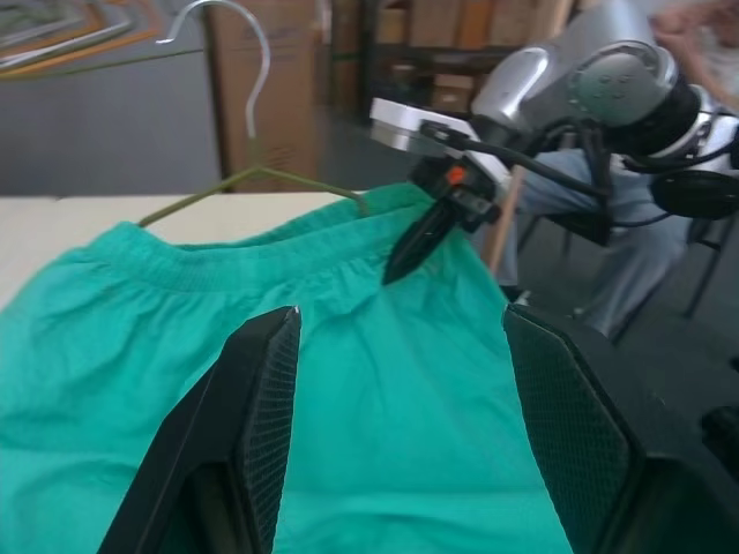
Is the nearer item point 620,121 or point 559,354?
point 559,354

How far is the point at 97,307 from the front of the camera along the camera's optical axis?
10.41 inches

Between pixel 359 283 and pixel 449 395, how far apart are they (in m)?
0.094

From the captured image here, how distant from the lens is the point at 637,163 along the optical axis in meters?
0.350

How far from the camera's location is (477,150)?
0.284 meters

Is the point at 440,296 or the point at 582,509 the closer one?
the point at 582,509

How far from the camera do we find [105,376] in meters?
0.251

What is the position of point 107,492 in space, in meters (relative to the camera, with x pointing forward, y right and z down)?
(0.223, -0.131, 0.107)

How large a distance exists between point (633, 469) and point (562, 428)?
17 mm

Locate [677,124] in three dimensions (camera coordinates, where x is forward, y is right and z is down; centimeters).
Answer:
(31.3, 21.4, -10.8)

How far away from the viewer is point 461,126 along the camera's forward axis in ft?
0.941

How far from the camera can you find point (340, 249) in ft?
1.031

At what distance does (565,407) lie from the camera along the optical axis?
75 millimetres

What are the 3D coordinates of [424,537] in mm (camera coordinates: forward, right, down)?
(214, 26, 124)

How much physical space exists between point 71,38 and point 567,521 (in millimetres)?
660

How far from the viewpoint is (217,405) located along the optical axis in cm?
6.7

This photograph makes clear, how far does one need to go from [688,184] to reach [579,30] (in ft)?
0.468

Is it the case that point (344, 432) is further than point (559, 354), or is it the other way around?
point (344, 432)

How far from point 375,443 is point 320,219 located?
155 mm

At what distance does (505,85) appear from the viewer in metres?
0.325

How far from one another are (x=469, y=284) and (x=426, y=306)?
0.035 meters
